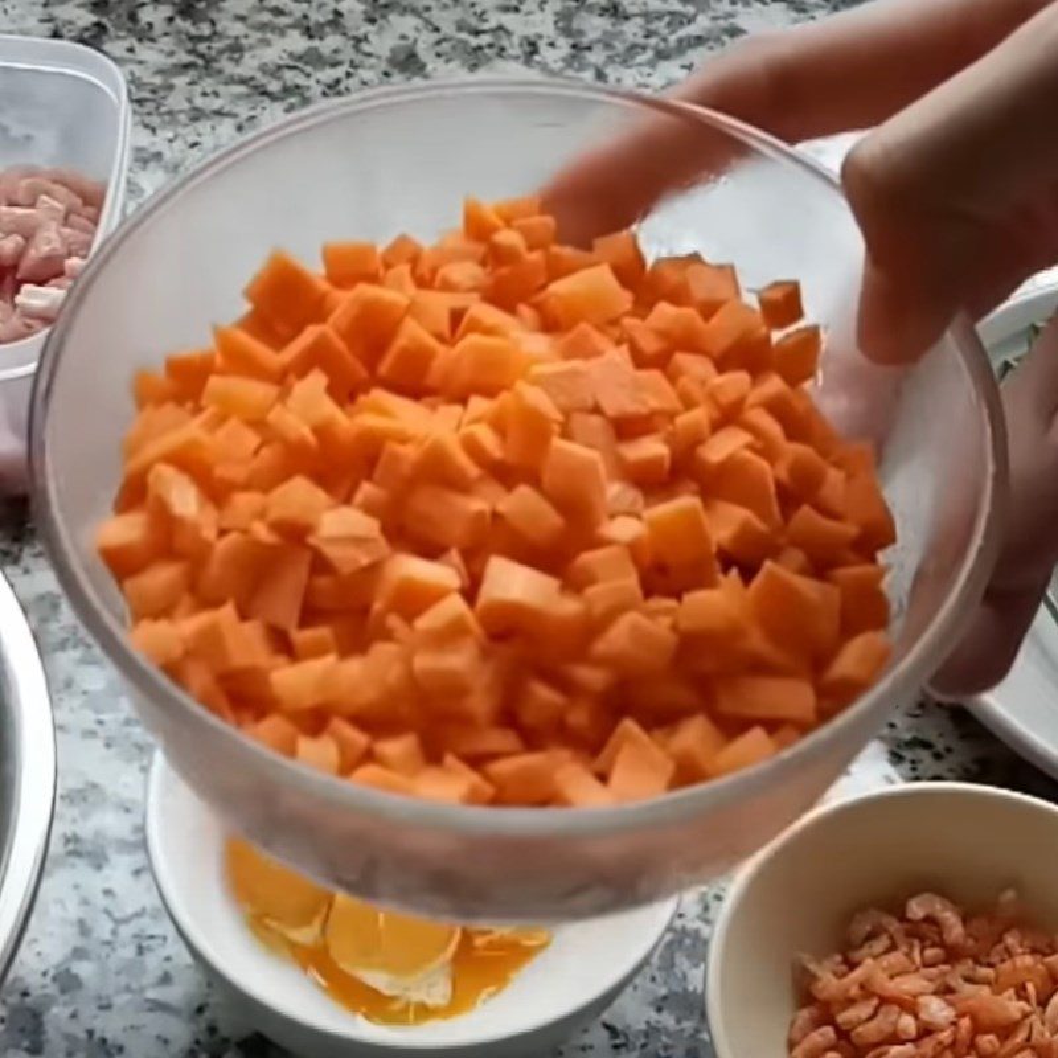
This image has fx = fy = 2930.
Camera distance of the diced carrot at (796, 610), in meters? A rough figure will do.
0.49 m
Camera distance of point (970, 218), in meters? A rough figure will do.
0.46 m
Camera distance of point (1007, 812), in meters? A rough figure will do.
0.61 m
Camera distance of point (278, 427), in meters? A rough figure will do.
0.50 m
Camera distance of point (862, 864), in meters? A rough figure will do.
0.62 m
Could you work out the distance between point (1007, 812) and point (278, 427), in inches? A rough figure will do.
8 in
